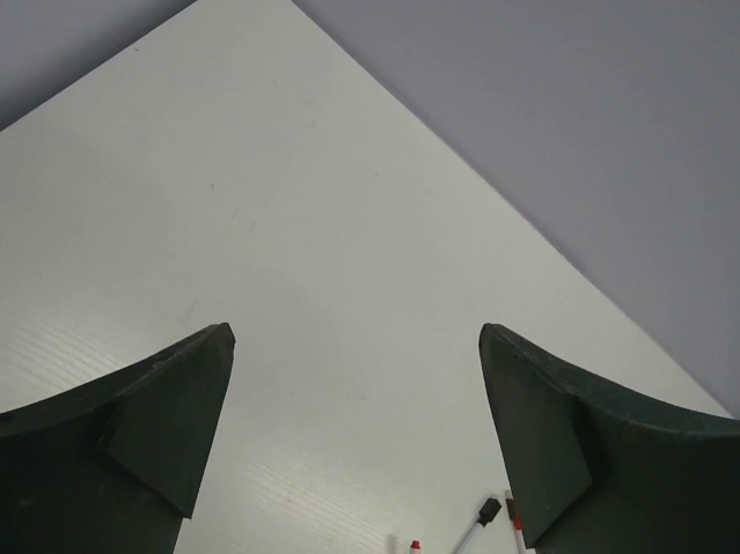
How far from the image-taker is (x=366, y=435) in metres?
0.450

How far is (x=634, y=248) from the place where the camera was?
649 millimetres

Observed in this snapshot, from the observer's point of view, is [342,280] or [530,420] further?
[342,280]

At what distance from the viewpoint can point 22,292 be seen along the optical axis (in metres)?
0.346

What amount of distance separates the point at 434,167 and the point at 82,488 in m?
0.599

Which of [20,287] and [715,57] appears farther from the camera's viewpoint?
[715,57]

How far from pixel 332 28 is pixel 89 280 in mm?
445

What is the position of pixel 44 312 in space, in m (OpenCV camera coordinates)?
(-0.252, 0.028, 0.349)

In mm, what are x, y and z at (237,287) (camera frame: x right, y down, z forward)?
(-126, 10, 433)

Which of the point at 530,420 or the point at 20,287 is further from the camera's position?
the point at 20,287

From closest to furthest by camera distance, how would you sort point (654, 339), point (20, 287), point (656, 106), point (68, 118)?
point (20, 287)
point (68, 118)
point (656, 106)
point (654, 339)

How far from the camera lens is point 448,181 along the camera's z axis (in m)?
0.631

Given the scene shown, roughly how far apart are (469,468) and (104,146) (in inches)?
19.38

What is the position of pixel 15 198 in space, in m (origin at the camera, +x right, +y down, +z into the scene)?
(-0.285, -0.063, 0.363)

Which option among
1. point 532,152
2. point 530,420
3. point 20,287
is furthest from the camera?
point 532,152

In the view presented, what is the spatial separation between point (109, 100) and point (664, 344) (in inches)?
34.37

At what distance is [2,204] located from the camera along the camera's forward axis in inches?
14.07

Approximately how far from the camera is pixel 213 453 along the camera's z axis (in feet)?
1.235

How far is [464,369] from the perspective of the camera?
1.769 ft

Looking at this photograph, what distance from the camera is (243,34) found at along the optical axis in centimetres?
53.1

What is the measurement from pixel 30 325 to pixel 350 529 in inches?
12.50

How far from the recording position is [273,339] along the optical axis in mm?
434

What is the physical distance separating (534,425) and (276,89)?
518 millimetres
